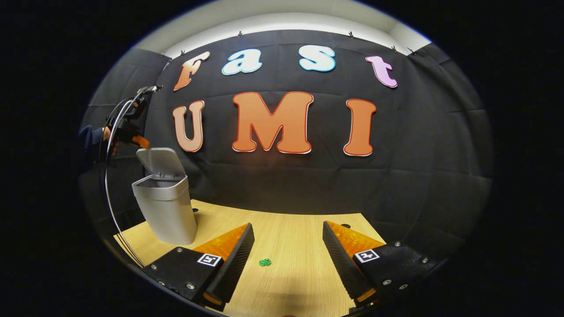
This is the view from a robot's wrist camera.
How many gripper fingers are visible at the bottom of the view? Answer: Two
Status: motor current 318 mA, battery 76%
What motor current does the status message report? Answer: 318 mA
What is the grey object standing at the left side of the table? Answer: A trash bin
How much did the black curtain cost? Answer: Can't tell from the photo
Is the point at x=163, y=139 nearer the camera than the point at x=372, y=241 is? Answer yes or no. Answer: no
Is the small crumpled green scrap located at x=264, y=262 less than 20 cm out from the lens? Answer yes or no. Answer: no
